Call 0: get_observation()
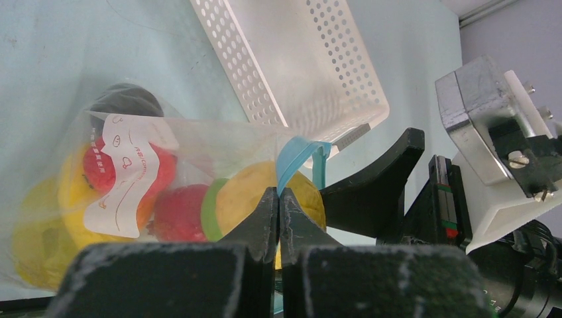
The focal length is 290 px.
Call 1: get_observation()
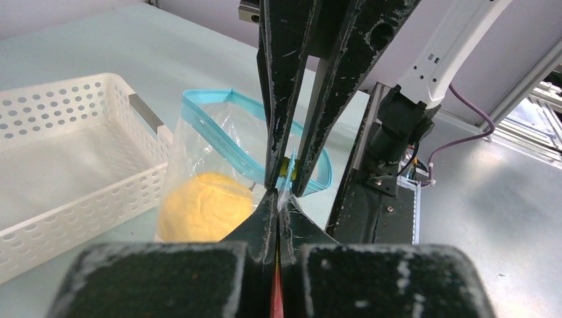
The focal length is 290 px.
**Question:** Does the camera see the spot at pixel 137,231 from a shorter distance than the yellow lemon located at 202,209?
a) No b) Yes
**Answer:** a) No

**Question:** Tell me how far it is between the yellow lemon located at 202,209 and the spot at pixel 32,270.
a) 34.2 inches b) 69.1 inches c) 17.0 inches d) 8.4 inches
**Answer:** d) 8.4 inches

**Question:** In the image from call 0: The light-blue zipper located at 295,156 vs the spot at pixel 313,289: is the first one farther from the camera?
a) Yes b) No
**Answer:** a) Yes

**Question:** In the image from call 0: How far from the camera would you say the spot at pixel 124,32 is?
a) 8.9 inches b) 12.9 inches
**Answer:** b) 12.9 inches

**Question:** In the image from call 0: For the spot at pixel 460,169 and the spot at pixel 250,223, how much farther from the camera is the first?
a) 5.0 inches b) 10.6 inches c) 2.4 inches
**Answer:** c) 2.4 inches

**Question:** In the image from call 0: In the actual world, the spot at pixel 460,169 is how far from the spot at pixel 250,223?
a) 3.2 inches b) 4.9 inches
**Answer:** b) 4.9 inches

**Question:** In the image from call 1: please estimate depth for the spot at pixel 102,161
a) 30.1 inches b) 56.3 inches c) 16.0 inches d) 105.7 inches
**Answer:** c) 16.0 inches

